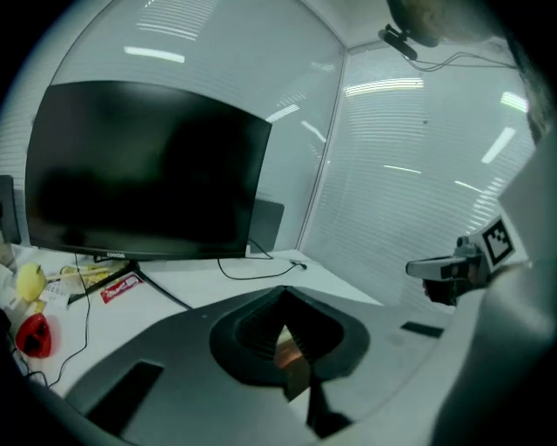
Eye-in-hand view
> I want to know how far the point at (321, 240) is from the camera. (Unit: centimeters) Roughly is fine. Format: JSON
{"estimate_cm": 71}
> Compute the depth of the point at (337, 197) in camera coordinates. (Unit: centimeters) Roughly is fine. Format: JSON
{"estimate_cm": 65}
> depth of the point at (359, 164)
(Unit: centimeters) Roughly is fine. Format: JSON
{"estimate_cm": 56}
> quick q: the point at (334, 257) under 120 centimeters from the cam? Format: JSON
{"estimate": true}
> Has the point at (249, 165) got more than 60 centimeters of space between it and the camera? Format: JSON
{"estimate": false}
